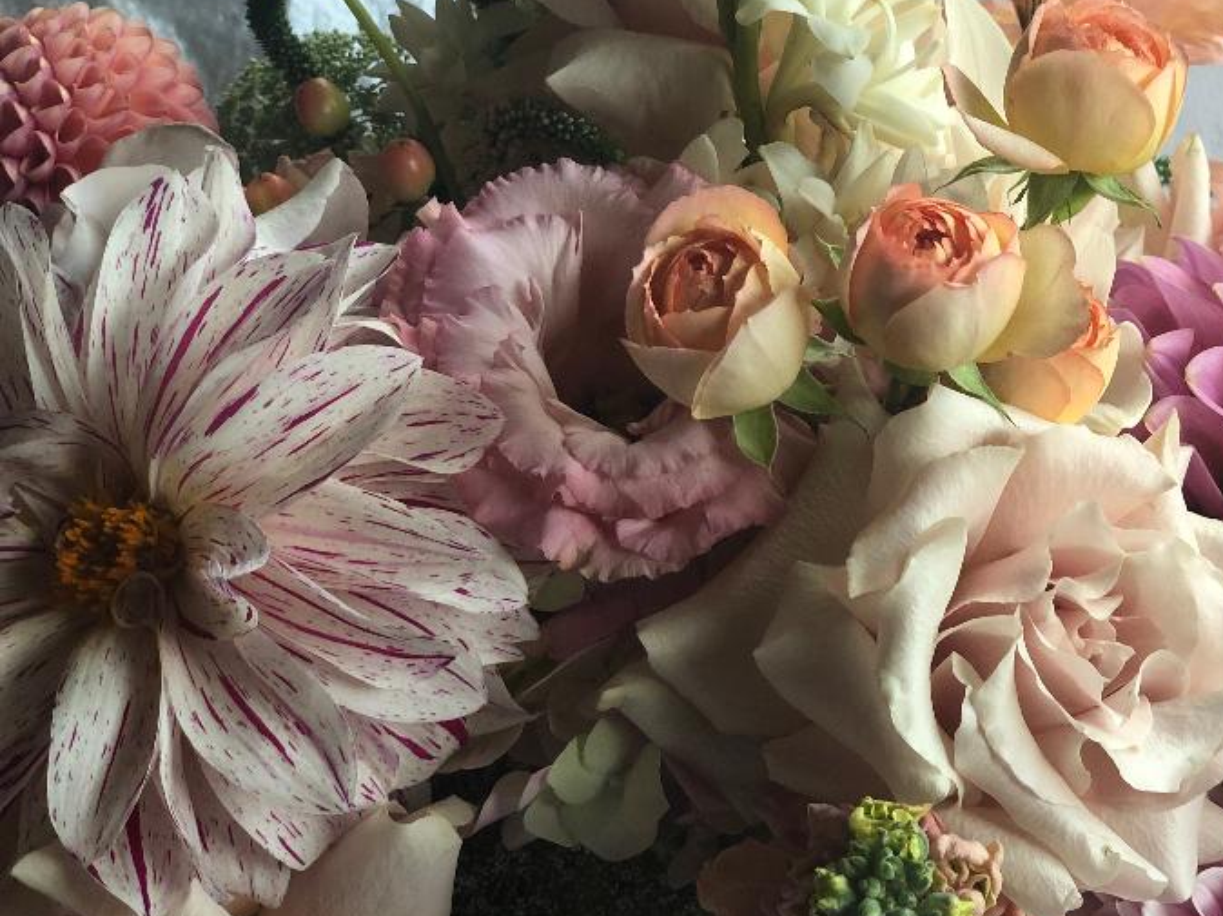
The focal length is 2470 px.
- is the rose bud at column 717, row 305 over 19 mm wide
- yes
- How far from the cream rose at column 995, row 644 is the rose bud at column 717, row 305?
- 7 cm
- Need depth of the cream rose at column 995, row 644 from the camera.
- 42 cm
